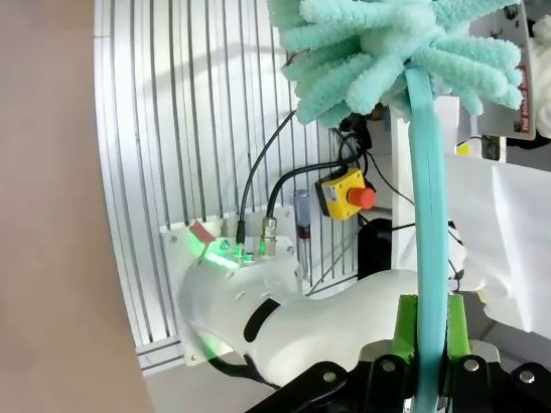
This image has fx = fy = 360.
Input: Which lies at a shorter distance from the camera: the smooth flat handle located at (428, 202) or the spot at pixel (275, 180)?
Output: the smooth flat handle located at (428, 202)
Input: Which object has the greater depth, the spot at pixel (291, 240) or the spot at pixel (420, 186)?
Output: the spot at pixel (291, 240)
Input: Distance between the spot at pixel (275, 180) and the smooth flat handle located at (428, 202) please
Output: 44.0 centimetres
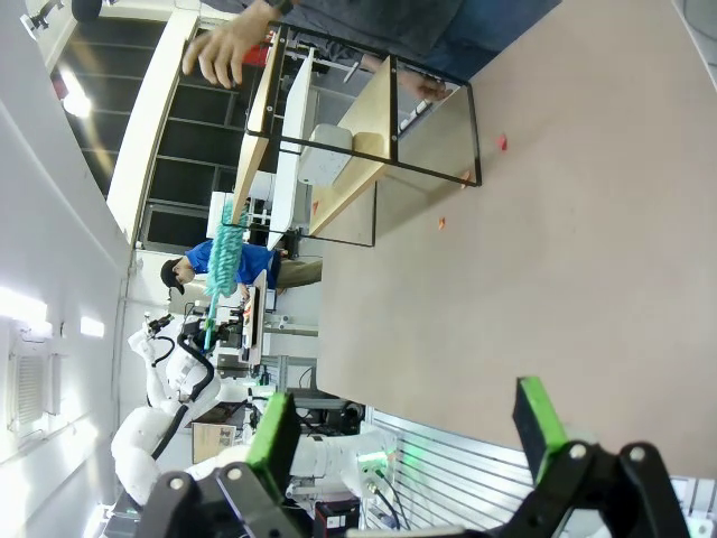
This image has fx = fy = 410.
Input: Which lies at a shorter distance from the camera: the spot at pixel (612, 214) or the shelf located at (370, 124)?
Output: the spot at pixel (612, 214)
Input: Which object has the greater depth, the spot at pixel (636, 294) or the spot at pixel (126, 108)?
Output: the spot at pixel (126, 108)
Input: Distance between the spot at pixel (477, 311) and the shelf located at (370, 124) please
Output: 33.7 centimetres
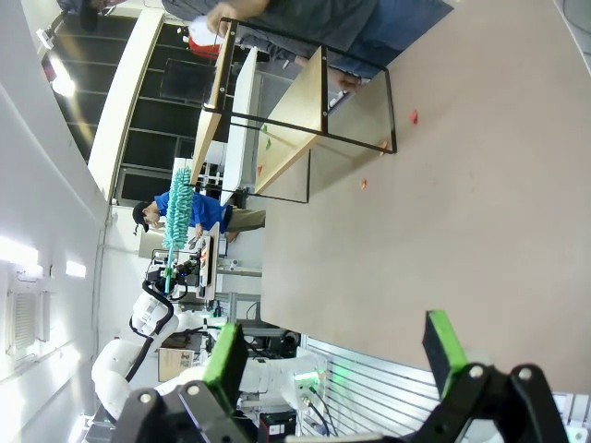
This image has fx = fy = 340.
Input: Which lies at a shorter distance from the camera: the table located at (462, 232) or the spot at pixel (57, 294)?
Output: the table located at (462, 232)
Input: Which object has the greater depth, the spot at pixel (489, 122) or the spot at pixel (84, 405)?
Output: the spot at pixel (84, 405)
Input: Distance between the table located at (462, 232) and the spot at pixel (57, 294) please
Output: 398.0 centimetres
